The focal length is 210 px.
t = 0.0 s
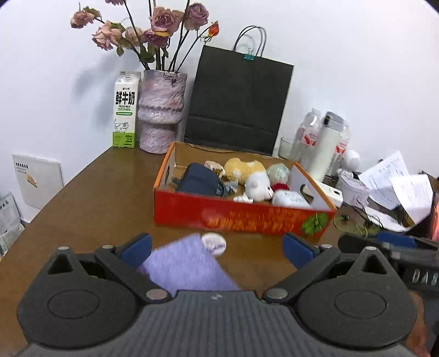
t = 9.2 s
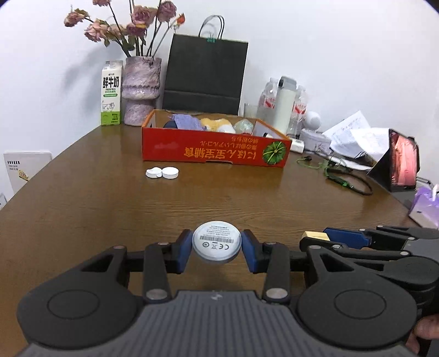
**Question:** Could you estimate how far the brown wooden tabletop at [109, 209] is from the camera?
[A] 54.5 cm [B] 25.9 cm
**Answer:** [B]

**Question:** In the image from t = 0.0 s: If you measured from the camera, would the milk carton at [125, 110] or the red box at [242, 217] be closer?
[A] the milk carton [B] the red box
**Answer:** [B]

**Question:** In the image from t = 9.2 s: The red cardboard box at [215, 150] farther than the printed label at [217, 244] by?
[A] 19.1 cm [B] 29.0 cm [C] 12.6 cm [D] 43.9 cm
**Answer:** [B]

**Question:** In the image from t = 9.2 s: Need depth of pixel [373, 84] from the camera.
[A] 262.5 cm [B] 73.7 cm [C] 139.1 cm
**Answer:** [B]

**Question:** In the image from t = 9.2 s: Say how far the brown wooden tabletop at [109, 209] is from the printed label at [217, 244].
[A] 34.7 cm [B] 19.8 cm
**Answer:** [B]

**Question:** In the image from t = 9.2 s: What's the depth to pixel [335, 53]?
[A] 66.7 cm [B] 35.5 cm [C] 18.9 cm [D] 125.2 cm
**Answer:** [A]

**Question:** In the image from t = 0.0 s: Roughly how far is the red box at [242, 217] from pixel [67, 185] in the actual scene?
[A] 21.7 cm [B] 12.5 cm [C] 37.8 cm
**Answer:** [C]

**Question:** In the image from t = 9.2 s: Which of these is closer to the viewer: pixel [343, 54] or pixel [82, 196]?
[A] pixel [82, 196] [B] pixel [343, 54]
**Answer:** [A]

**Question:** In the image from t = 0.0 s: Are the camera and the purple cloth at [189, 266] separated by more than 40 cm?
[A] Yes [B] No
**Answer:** [B]

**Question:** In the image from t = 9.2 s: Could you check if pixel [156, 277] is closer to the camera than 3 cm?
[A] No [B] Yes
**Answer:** [A]

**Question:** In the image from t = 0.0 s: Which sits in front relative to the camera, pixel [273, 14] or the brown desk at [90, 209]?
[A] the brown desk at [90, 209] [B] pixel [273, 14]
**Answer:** [A]

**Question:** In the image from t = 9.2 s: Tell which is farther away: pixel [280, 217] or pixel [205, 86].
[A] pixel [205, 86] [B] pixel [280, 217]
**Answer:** [A]

